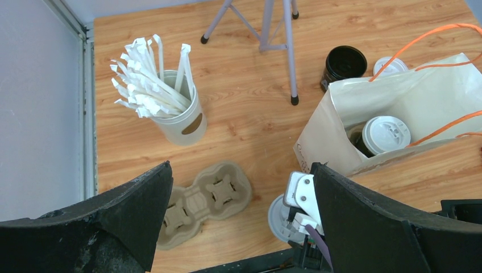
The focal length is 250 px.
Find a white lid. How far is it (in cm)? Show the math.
Pixel: (385, 135)
Endpoints: (363, 139), (407, 128)
Apparent span = sqrt((407 - 363)**2 + (139 - 128)**2) = 45 px
Real span ~ 8.8 cm
Depth = focal length * real span / apparent span = 250 * 8.8 / 45 = 48.9 cm
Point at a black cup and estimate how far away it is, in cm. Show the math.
Pixel: (345, 65)
Endpoints: (323, 72), (363, 55)
Apparent span = sqrt((363 - 323)**2 + (72 - 55)**2) = 43 px
Real span ~ 9.6 cm
Depth = focal length * real span / apparent span = 250 * 9.6 / 43 = 55.8 cm
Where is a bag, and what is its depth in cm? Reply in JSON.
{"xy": [429, 95], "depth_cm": 41.3}
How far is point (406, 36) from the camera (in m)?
0.70
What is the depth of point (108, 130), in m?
0.59
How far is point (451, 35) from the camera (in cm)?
70.1
